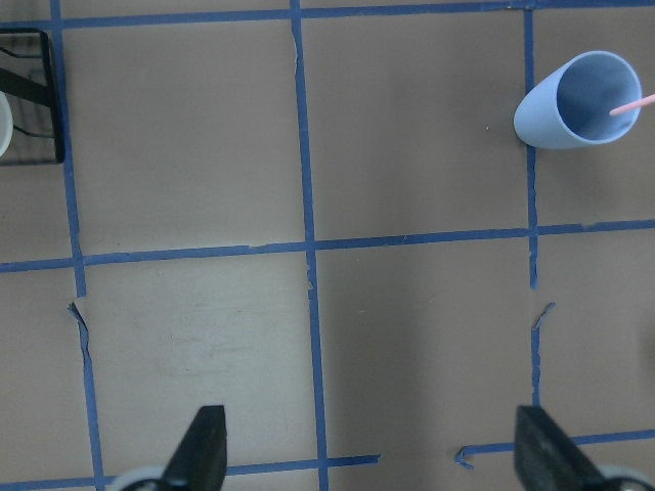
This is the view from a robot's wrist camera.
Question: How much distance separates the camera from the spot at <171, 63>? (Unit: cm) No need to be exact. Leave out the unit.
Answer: 48

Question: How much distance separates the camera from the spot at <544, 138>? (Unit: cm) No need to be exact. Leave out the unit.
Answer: 45

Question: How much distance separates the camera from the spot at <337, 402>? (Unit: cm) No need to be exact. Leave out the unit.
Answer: 52

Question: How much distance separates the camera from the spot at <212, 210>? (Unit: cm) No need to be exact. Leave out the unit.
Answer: 49

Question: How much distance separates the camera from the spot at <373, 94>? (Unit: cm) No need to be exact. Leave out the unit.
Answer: 49

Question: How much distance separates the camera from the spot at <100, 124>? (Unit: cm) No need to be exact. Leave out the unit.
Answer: 48

